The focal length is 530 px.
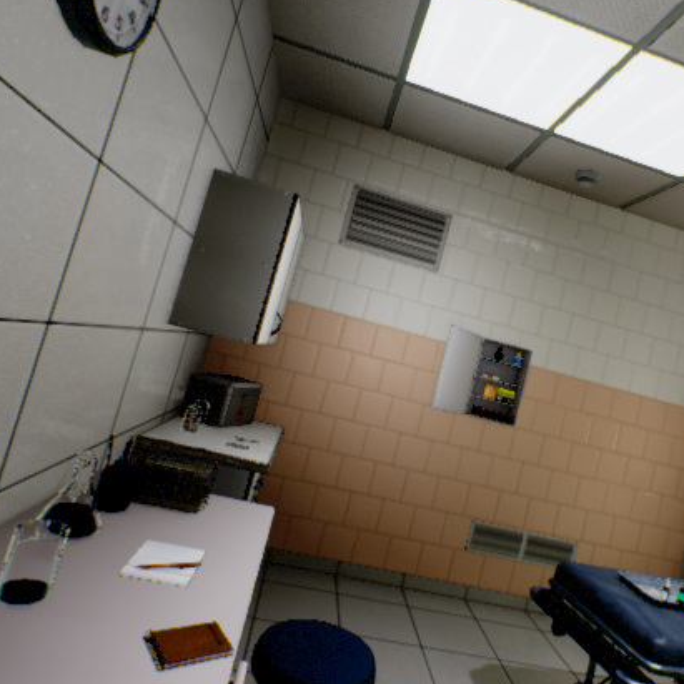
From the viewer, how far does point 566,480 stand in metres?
4.07

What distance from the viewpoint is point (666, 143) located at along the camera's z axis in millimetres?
2936

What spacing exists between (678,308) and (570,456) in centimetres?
156

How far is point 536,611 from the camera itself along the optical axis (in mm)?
4033

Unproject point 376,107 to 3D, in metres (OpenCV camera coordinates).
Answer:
(0.26, -1.64, 3.67)

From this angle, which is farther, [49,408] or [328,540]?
[328,540]

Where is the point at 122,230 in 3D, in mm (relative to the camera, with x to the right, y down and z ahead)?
(-735, -386, 1943)

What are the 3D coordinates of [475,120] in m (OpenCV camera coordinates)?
(0.90, -1.48, 3.41)

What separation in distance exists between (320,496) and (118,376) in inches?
81.7

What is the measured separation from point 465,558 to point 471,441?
2.90 feet

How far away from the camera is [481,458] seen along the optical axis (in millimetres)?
4040

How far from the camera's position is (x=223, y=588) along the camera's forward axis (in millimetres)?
1593

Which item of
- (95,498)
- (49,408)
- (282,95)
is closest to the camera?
(49,408)

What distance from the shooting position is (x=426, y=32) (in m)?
2.67

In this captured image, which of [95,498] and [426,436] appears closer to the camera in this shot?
[95,498]

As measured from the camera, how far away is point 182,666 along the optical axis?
1.21 meters

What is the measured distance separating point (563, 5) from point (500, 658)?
3.59 meters

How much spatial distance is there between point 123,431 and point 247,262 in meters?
0.97

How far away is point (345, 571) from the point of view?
3.98m

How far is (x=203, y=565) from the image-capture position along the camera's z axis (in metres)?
1.72

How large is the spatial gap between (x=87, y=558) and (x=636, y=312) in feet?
13.4

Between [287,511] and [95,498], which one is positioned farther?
[287,511]

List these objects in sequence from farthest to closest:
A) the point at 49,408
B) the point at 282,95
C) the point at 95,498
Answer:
1. the point at 282,95
2. the point at 95,498
3. the point at 49,408
